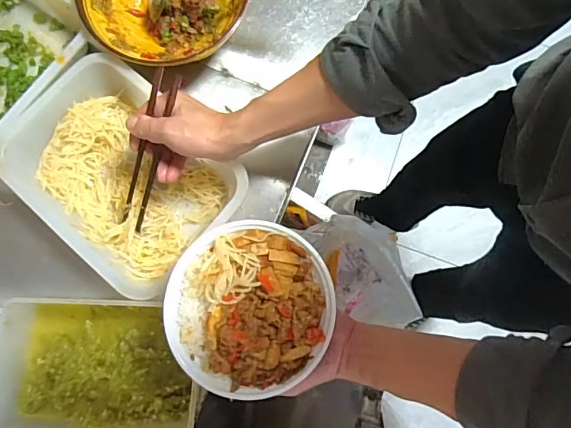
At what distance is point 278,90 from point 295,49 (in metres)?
0.233

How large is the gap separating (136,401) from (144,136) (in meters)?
0.320

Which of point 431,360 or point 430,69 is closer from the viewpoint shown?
point 430,69

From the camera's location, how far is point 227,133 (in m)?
0.456

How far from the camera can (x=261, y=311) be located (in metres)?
0.442

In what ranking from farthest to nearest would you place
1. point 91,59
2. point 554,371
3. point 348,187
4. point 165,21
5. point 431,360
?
point 348,187 > point 165,21 > point 91,59 > point 431,360 > point 554,371

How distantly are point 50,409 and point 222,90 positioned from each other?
46.5cm

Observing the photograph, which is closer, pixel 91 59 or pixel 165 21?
pixel 91 59

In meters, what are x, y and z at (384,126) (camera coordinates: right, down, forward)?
(0.102, -0.093, 0.460)

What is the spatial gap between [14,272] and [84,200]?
13.5 centimetres

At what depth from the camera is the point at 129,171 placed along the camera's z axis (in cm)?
60.1

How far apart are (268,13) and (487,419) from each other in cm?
56.5

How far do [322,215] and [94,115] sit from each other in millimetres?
666

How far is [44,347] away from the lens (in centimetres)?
55.9

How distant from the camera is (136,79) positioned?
0.549 meters

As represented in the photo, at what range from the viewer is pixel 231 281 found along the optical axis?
44.6cm

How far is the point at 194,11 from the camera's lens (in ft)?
1.968

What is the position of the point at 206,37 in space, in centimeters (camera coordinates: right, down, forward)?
(-11.1, -24.6, 59.1)

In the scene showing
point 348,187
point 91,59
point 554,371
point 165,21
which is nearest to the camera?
point 554,371

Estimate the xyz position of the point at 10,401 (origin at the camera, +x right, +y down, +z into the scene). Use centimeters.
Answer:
(-32.5, 21.8, 53.0)

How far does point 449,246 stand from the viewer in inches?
53.39

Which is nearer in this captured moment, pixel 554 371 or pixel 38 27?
pixel 554 371

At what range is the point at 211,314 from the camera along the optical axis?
44.2 centimetres
